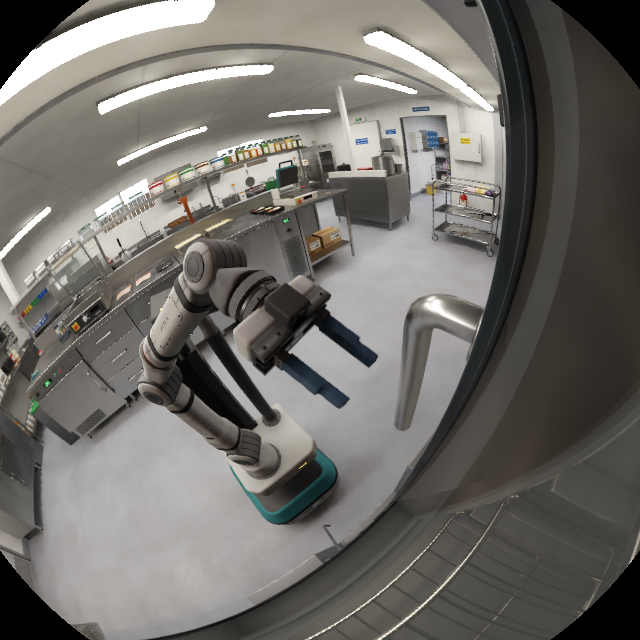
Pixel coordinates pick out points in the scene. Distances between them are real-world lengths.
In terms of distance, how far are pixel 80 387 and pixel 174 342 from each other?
213.2cm

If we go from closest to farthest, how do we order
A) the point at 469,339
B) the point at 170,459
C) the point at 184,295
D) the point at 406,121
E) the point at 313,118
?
the point at 469,339 < the point at 184,295 < the point at 170,459 < the point at 406,121 < the point at 313,118

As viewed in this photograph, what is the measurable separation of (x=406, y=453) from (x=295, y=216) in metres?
2.210

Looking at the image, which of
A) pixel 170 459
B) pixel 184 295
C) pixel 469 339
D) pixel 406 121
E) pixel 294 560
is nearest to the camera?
pixel 469 339

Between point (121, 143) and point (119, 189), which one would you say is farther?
point (119, 189)

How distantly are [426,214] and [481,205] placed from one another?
125.4 cm

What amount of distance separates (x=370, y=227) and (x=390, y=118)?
294.1 cm

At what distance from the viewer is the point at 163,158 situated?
134.56 inches

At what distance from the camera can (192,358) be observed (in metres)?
0.641

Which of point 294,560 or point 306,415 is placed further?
point 306,415

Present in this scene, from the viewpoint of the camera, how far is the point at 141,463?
127.1 centimetres

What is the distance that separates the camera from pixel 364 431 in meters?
1.311

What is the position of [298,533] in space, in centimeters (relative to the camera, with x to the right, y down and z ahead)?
(-11.3, 112.4, 89.2)

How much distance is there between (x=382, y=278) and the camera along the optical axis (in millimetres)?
2523

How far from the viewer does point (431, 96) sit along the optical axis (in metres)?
2.793

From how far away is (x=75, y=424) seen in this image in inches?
48.70

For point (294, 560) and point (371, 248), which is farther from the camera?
point (371, 248)

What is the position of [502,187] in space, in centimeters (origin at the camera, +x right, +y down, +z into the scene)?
(342.7, -248.8, 303.9)

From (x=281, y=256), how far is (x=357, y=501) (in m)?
2.140

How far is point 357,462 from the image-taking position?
116.9cm

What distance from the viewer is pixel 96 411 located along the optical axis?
143.4 cm

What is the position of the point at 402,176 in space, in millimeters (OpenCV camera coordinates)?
(1329, -2311, 3190)

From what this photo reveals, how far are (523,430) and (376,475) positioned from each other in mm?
1338
